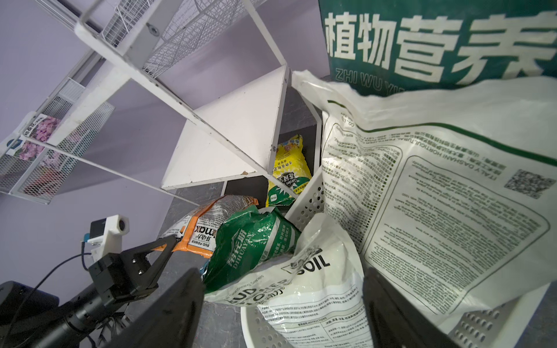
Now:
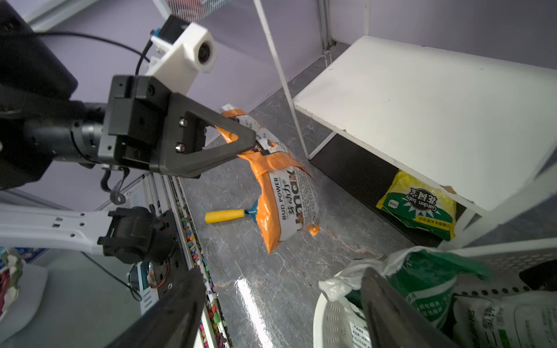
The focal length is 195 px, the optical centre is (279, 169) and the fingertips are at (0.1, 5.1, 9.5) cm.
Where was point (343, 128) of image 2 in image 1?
[190, 181]
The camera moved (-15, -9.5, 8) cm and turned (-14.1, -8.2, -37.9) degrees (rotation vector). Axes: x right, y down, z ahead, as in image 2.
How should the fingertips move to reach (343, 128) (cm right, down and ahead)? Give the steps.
In image 1: (190, 181)
Lens distortion: small
Without the rotation = (190, 181) rotated by (14.1, 8.2, 37.9) degrees = (243, 88)
Disparity in x = 243 - 343 = -100 px
Pixels from centre = 243 - 279 = -36 px
Depth = (focal length × move right - pixels from centre × move ahead) / disparity = (195 × (-15) - (-36) × 8) / (-100) = (-2925 - (-288)) / (-100) = -2637 / (-100) = 26.4 cm
Right of the camera ≈ 8.5 cm
Down from the camera ≈ -5.1 cm
From the fingertips = (right, down, depth) - fingertips = (8.5, -5.1, 26.4) - (0.1, 5.1, 9.5) = (8.4, -10.2, 16.9) cm
Would closing now pinch that exact spot? no
